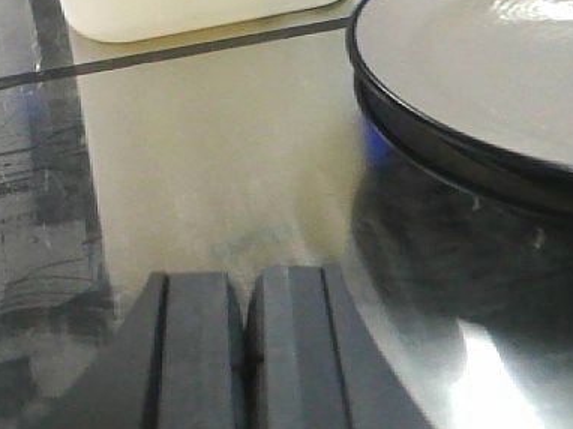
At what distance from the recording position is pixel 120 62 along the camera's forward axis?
48.6 centimetres

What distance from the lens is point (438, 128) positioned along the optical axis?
0.938 feet

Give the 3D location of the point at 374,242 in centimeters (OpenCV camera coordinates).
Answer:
(4.0, 1.2, 34.7)

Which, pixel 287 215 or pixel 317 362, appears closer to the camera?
pixel 317 362

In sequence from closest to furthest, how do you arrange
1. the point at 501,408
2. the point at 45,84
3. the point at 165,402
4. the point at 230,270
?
the point at 165,402, the point at 501,408, the point at 230,270, the point at 45,84

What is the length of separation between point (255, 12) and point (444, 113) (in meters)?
0.251

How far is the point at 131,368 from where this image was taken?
90mm

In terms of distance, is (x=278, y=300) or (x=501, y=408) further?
(x=501, y=408)

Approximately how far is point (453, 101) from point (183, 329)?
9.70 inches

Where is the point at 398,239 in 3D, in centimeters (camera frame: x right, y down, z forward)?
(5.2, 1.1, 34.9)

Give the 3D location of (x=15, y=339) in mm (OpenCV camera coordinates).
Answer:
(-112, 52, 308)

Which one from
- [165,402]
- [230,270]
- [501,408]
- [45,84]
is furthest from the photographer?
[45,84]

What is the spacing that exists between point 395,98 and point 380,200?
0.080 meters

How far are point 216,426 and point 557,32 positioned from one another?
0.356 meters

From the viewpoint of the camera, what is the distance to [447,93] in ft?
1.093

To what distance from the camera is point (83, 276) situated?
33.4cm

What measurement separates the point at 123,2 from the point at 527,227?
0.293 metres

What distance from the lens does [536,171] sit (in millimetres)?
274

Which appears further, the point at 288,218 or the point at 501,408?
the point at 288,218

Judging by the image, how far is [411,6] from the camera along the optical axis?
387 mm

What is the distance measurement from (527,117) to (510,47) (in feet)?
0.216

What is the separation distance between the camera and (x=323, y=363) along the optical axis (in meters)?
0.092

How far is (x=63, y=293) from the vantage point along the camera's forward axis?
0.327 meters
